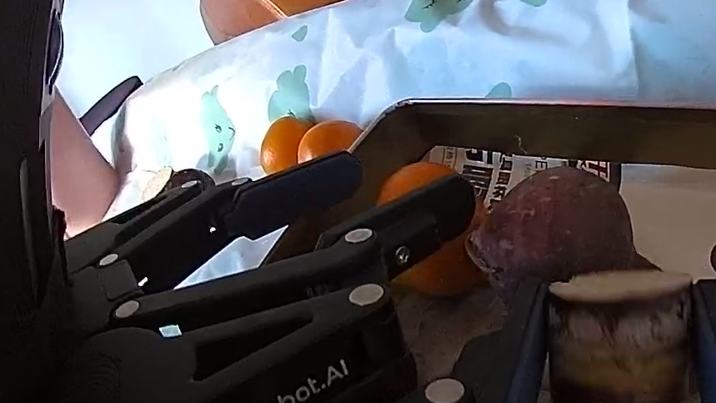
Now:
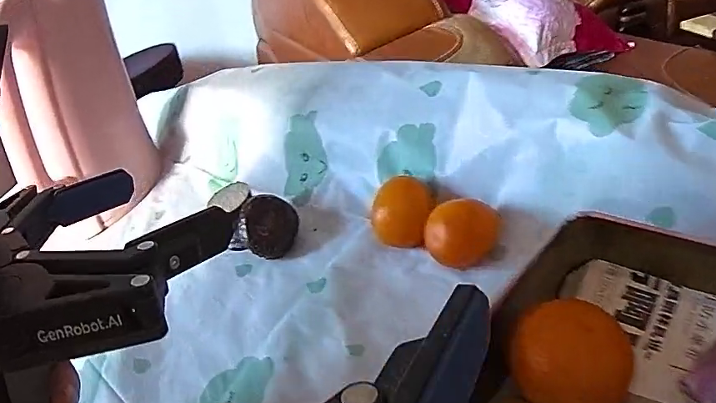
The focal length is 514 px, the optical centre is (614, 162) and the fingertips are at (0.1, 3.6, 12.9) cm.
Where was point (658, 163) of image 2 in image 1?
[485, 42]
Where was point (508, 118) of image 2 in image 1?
[358, 39]
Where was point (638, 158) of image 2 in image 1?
[465, 43]
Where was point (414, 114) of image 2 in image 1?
[288, 61]
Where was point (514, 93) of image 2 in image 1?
[364, 16]
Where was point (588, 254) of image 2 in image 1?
[424, 143]
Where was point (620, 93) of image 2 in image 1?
out of view
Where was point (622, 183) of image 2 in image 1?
[455, 71]
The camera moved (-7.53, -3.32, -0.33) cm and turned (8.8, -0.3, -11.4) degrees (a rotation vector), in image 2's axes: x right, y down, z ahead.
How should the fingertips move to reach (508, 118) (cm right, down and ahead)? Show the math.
In image 1: (358, 39)
Lens distortion: too large to triangulate
Depth ≈ 27.8 cm
Right of the camera = (x − centre x) × depth / focal length = (508 − 614) × 27.8 / 514 = -5.7 cm
Down from the camera = (y − centre y) × depth / focal length = (118 − 162) × 27.8 / 514 = -2.4 cm
From the fingertips = (right, down, depth) − fingertips = (-5.7, -2.4, 27.8) − (0.1, 3.6, 12.9) = (-5.8, -6.0, 14.9) cm
Is that point where the fingertips would close? no
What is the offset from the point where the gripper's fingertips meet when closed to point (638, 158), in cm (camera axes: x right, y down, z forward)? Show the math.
In image 1: (465, 43)
Lens distortion: small
Corrected for the turn = (465, 43) rotated by (-8.8, 0.3, 11.4) degrees = (490, 98)
Parallax in x = 490 − 638 = -148 px
Pixels from centre = 490 − 614 = -124 px
Depth = (focal length × move right − pixels from centre × move ahead) / parallax = (514 × (-7.53) − (-124) × (-0.33)) / (-148) = (-3870.42 − 40.92) / (-148) = -3911.34 / (-148) = 26.4 cm
Right of the camera = (x − centre x) × depth / focal length = (638 − 614) × 26.4 / 514 = 1.2 cm
Down from the camera = (y − centre y) × depth / focal length = (158 − 162) × 26.4 / 514 = -0.2 cm
From the fingertips = (right, down, depth) − fingertips = (1.2, -0.2, 26.4) − (0.1, 3.6, 12.9) = (1.1, -3.8, 13.5) cm
Is that point where the fingertips would close? no
